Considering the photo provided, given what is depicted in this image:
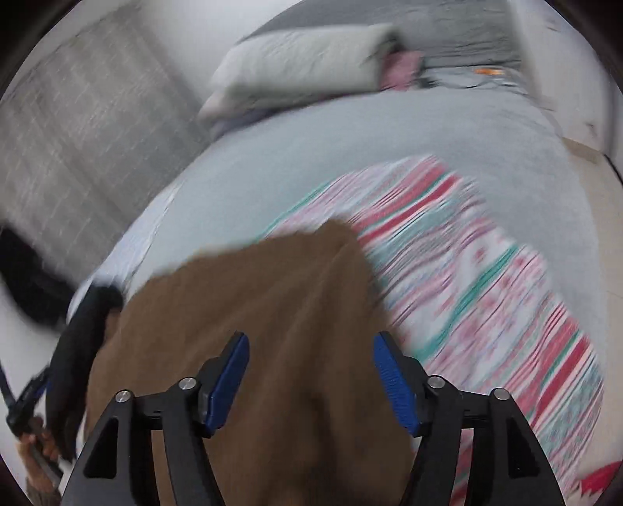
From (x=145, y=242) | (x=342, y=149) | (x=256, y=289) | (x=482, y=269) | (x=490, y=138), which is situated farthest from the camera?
(x=145, y=242)

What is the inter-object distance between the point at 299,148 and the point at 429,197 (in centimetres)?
44.6

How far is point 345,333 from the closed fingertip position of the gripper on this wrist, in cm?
7.6

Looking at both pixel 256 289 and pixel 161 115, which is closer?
pixel 256 289

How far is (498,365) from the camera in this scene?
14.9 centimetres

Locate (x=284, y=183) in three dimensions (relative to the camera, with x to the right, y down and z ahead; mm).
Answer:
(-60, -192, 496)

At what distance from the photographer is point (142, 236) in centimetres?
79.2

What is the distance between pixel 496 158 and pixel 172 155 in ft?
8.139

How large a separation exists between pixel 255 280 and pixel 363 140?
1.396 ft

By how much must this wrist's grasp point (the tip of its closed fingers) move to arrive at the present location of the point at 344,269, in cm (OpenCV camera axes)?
(3.0, -3.9, 10.7)

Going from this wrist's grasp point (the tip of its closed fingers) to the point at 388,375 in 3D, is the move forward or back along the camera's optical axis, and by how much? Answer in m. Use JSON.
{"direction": "back", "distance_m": 0.039}

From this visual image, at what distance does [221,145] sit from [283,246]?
1.162 metres

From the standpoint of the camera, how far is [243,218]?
47.8 centimetres

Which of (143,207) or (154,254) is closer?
(154,254)

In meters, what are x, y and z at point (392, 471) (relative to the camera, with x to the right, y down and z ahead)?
(0.055, 0.137, 0.116)

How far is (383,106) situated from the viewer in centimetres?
59.7

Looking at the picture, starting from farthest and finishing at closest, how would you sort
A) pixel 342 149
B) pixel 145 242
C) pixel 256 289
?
pixel 145 242 → pixel 342 149 → pixel 256 289

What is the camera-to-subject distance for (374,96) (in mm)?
694

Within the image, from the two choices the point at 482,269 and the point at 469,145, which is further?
the point at 469,145

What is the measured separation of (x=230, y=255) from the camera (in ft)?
1.049

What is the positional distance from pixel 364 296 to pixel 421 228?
12.3 centimetres

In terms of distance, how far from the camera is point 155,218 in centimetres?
84.9

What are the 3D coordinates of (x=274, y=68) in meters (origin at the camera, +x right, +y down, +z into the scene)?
(-0.173, -0.922, 0.785)

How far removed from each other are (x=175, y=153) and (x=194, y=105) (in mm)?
577

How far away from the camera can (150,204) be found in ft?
3.604

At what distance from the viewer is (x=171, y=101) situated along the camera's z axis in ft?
5.313

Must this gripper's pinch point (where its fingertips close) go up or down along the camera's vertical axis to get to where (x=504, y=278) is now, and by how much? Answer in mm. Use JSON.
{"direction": "up", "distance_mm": 31}
